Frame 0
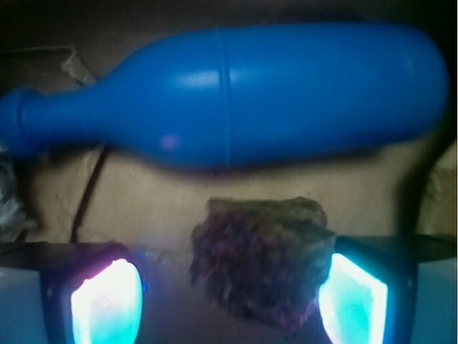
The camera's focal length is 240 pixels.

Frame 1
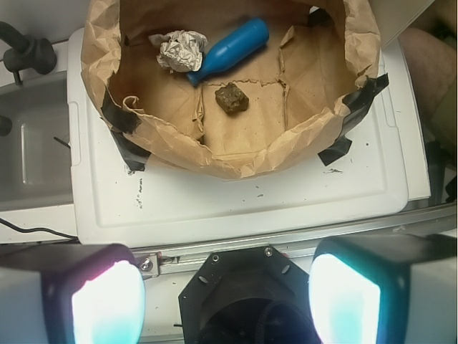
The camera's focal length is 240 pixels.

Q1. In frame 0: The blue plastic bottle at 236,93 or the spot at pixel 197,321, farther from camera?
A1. the spot at pixel 197,321

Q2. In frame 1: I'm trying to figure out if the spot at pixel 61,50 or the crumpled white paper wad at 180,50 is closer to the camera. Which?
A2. the crumpled white paper wad at 180,50

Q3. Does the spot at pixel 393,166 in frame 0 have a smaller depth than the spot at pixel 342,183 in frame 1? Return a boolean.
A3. true

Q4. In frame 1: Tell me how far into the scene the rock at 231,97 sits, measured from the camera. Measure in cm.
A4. 27.7 cm

